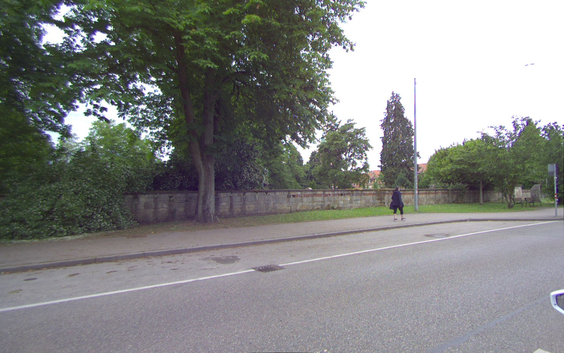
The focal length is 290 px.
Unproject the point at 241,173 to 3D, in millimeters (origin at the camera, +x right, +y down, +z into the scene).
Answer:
(-2221, -268, 15037)

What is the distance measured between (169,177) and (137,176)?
1450mm

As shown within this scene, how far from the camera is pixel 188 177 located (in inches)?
581

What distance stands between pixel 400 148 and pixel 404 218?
44.4 m

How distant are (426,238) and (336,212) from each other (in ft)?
21.1

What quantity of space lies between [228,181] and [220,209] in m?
1.42

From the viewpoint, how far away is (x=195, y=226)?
10855 mm

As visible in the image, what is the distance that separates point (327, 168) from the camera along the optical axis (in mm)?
59562

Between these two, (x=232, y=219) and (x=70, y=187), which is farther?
(x=232, y=219)

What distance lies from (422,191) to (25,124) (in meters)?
26.5

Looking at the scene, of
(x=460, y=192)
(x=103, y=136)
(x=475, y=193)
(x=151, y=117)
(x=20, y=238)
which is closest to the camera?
(x=20, y=238)

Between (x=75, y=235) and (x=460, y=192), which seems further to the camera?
(x=460, y=192)

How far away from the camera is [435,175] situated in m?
30.9

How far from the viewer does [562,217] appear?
14.9 metres

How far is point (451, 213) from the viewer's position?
15.9 metres

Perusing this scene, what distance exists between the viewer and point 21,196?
8.83 metres

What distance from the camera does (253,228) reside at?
1079 centimetres

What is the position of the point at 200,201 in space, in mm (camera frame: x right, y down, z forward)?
(-3528, 929, 12251)

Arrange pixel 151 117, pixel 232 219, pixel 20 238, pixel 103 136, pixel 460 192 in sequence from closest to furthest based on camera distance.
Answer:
1. pixel 20 238
2. pixel 232 219
3. pixel 151 117
4. pixel 460 192
5. pixel 103 136

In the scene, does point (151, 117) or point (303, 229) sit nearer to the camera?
point (303, 229)

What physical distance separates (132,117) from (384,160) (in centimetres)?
5143

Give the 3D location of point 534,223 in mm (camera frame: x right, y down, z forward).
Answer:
(10629, 1835, 12262)

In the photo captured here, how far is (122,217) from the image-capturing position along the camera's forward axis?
11.0m
